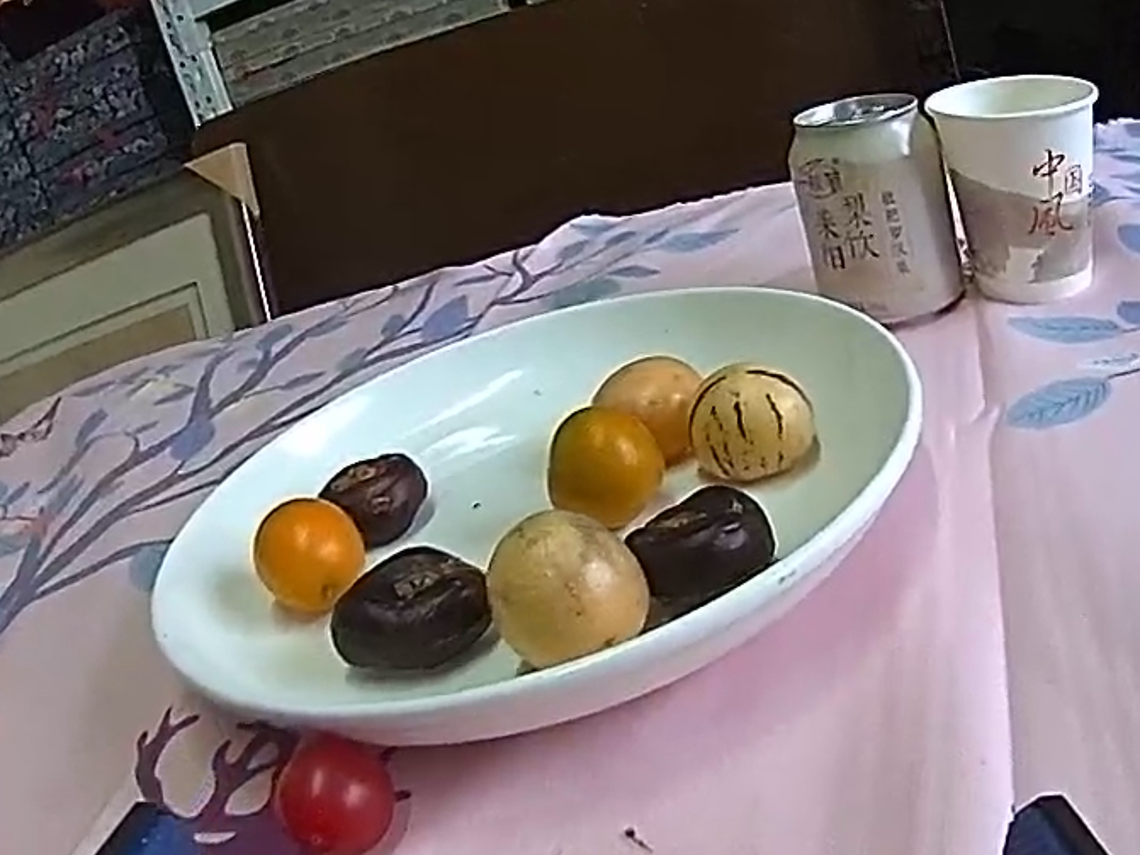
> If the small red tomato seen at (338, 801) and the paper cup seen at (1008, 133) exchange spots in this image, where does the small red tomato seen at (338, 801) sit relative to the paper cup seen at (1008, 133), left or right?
right
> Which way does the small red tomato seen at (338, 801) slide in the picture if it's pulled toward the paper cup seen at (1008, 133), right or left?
right
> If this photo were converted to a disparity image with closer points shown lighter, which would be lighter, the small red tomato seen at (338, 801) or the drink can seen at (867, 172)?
the small red tomato
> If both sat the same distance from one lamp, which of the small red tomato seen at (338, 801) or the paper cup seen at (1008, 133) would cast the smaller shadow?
the small red tomato
